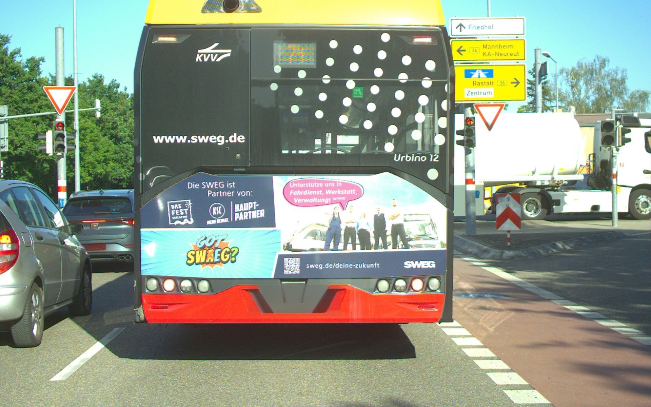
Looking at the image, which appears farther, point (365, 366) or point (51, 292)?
point (51, 292)

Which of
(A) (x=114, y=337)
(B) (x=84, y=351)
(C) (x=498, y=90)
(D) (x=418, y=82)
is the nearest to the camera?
(D) (x=418, y=82)

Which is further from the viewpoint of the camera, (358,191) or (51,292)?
(51,292)

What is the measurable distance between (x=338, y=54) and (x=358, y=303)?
1.93m

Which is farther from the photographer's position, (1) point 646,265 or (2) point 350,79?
(1) point 646,265

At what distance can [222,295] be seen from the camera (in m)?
9.02

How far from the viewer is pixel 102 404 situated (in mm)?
8091

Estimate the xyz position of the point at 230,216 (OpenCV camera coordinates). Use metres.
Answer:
(-0.73, 0.13, 9.07)

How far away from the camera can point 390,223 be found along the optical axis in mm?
9077

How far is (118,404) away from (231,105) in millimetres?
2430

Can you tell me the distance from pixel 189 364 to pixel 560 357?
324 cm

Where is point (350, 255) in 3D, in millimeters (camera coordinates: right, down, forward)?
(213, 432, 9053)

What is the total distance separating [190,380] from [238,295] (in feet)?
2.46

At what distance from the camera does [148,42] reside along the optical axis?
8980 millimetres

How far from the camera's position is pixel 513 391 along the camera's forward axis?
8.52 meters

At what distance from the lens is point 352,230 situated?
9041mm

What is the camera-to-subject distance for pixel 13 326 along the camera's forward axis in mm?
10688

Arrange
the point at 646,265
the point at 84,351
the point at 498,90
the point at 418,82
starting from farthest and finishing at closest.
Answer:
1. the point at 498,90
2. the point at 646,265
3. the point at 84,351
4. the point at 418,82

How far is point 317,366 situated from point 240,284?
1094 mm

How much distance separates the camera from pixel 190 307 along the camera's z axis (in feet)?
29.9

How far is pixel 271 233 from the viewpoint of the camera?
29.7 feet

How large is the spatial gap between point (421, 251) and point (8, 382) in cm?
337

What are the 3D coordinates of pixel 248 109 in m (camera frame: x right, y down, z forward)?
(-0.58, -0.69, 8.99)
